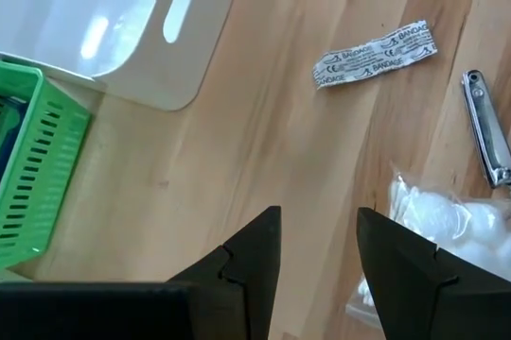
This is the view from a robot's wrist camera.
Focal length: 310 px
<question>Which way to the silvery nail clipper at pixel (x=487, y=127) from the tool tip, left or right?</question>
<answer>Right</answer>
<question>Quick check: fingertips to the silvery nail clipper at pixel (x=487, y=127), along the approach axis, how far? Answer in centimetres.</question>
<answer>~9.5 cm</answer>
<question>vertical offset of the silvery nail clipper at pixel (x=487, y=127) from the tool axis in the gripper frame? Answer in centimetres.</question>
<answer>Up by 1.6 cm</answer>
